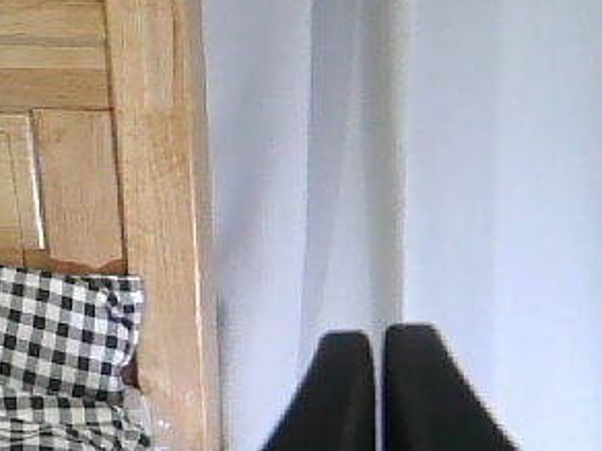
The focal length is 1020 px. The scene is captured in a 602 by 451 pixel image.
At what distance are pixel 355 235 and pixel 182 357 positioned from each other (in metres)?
0.188

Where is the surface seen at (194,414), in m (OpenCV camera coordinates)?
(-0.092, 0.166, 0.924)

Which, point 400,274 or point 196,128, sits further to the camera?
point 400,274

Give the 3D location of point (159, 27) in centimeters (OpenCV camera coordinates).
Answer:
(-10.7, -15.0, 77.1)

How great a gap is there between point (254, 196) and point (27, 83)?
239 millimetres

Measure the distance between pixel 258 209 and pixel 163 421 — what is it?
8.08 inches

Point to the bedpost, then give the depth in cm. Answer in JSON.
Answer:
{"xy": [147, 106], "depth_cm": 79.8}

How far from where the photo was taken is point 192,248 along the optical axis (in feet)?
2.795

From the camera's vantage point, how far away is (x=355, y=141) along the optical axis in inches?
36.04

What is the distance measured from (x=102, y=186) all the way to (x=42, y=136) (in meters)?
0.061

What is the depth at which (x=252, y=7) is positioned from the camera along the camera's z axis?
90.0 centimetres

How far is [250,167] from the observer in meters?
0.947

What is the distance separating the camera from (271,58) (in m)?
0.919

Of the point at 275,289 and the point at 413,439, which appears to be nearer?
the point at 413,439

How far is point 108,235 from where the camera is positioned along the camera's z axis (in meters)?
0.865

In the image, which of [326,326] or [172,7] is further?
[326,326]

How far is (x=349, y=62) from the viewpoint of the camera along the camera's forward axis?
0.903m

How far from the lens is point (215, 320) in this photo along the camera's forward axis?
0.924m
